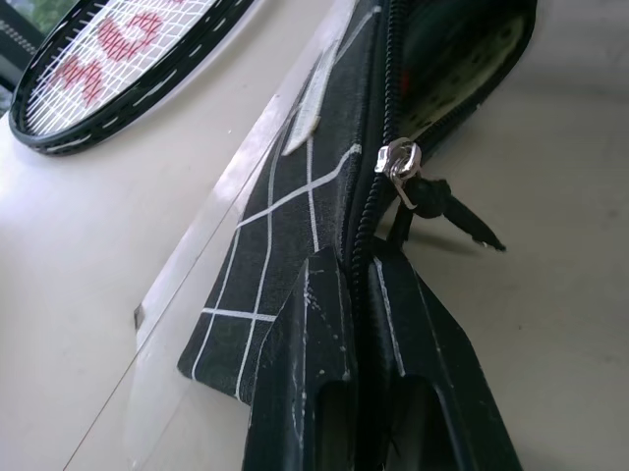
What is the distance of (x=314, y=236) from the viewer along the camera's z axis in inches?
4.39

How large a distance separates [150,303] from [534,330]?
6.68 inches

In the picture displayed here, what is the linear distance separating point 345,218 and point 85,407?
17.4cm

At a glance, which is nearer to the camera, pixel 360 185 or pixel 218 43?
pixel 360 185

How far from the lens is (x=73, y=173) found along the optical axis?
290 mm

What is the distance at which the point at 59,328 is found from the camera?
215mm

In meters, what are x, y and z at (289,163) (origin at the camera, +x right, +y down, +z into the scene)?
(-0.009, -0.027, 0.146)

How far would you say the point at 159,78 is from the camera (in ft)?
0.903

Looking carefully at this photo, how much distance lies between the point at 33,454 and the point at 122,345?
6.1 cm

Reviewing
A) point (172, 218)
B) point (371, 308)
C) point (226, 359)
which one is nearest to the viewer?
point (371, 308)

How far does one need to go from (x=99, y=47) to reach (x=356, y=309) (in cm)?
40.1

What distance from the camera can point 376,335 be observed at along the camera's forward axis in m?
0.065

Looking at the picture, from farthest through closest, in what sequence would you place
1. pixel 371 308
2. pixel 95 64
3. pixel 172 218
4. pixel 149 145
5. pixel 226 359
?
pixel 95 64 > pixel 149 145 > pixel 172 218 > pixel 226 359 > pixel 371 308

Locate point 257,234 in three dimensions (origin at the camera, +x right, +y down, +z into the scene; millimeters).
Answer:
(-23, -1, 158)

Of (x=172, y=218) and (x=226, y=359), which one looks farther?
(x=172, y=218)

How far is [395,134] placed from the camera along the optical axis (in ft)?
0.280

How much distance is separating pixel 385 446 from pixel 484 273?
0.085 meters

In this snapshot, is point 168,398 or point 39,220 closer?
point 168,398

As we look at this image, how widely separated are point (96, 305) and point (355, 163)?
18.7 centimetres

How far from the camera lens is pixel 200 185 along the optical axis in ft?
0.740

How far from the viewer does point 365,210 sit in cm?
8.1

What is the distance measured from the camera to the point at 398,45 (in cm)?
9.2

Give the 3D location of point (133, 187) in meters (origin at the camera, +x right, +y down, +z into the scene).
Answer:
(-0.117, -0.031, 0.251)
